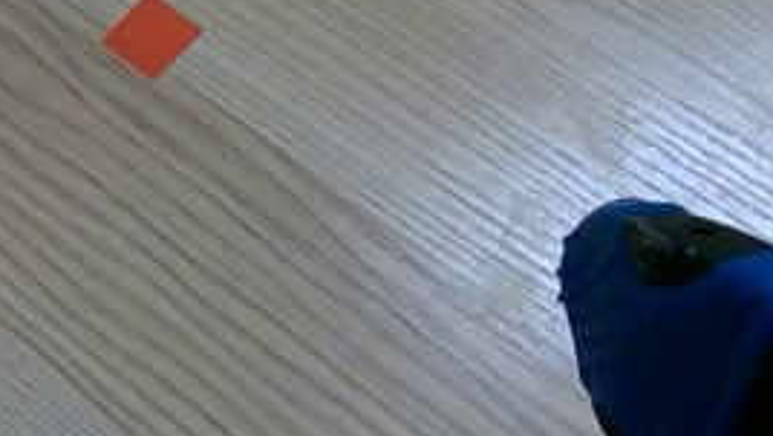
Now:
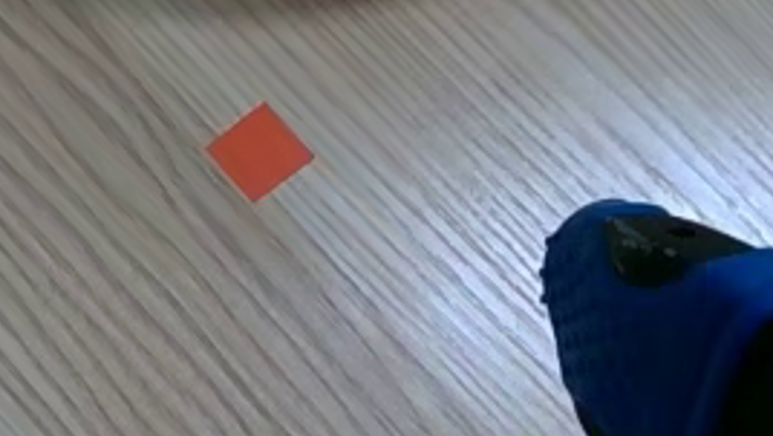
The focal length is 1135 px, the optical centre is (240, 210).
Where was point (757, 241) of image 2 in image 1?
[635, 27]
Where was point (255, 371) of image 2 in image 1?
[181, 228]
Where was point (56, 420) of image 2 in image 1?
[4, 305]
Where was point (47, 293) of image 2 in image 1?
out of view
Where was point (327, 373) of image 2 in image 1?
[249, 218]
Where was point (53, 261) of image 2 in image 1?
out of view
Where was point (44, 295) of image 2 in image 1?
out of view
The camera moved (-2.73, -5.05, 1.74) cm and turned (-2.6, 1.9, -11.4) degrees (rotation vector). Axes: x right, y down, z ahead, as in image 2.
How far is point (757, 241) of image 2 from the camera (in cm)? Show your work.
Same point in image 1: (635, 27)
Lens distortion: small
Without the rotation = (635, 27) rotated by (2.6, -1.9, 11.4) degrees = (629, 54)
Parallax in y = 54 − 241 = -187 px
Pixels from centre = 54 − 210 = -156 px
Depth = (focal length × move down − pixels from centre × move ahead) ÷ parallax = (1135 × (-5.05) − (-156) × 1.74) ÷ (-187) = (-5731.75 − (-271.44)) ÷ (-187) = -5460.31 ÷ (-187) = 29.2 cm
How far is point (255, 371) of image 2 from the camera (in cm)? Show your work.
Same point in image 1: (181, 228)
Lens distortion: small
Without the rotation = (181, 228) rotated by (2.6, -1.9, 11.4) degrees = (146, 161)
Parallax in y = 161 − 371 = -210 px
Pixels from centre = 161 − 210 = -49 px
Depth = (focal length × move down − pixels from centre × move ahead) ÷ parallax = (1135 × (-5.05) − (-49) × 1.74) ÷ (-210) = (-5731.75 − (-85.26)) ÷ (-210) = -5646.49 ÷ (-210) = 26.9 cm
